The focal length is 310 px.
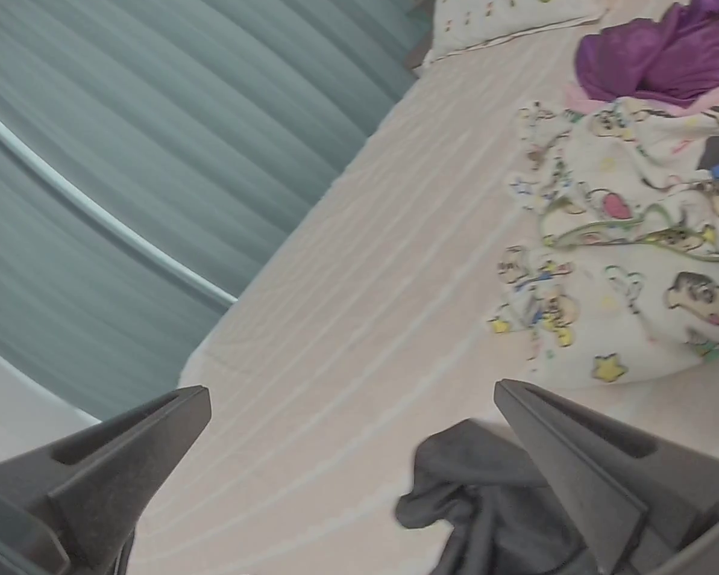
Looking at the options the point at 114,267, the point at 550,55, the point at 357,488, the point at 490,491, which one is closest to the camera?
the point at 490,491

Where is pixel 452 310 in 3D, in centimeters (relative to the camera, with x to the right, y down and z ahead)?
(10.7, 2.8, 35.5)

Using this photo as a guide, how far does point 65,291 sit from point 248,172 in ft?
4.136

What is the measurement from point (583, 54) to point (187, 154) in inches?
55.39

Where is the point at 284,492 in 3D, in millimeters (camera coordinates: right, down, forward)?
(-98, 286, 394)

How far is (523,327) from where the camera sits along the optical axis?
0.818ft

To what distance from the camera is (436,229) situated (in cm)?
45.7

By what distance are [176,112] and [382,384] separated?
135.1cm

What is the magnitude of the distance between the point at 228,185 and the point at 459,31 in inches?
43.51

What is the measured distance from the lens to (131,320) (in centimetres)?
149.1

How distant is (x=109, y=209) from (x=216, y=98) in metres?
0.744

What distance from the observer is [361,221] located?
0.680 m

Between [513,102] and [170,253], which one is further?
[170,253]

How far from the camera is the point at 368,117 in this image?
4.163ft

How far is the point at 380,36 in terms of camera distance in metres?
1.099

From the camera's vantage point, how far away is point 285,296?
2.612 feet

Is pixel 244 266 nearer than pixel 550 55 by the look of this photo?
No

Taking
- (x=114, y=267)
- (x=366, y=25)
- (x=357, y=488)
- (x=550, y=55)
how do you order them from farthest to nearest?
(x=114, y=267) → (x=366, y=25) → (x=550, y=55) → (x=357, y=488)

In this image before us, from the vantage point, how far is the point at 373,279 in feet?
1.699

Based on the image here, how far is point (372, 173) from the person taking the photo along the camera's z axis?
2.618 ft

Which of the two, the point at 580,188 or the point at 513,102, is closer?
the point at 580,188

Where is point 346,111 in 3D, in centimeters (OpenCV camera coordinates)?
(-5.1, -76.8, 123.5)

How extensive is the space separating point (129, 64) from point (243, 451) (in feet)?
4.861
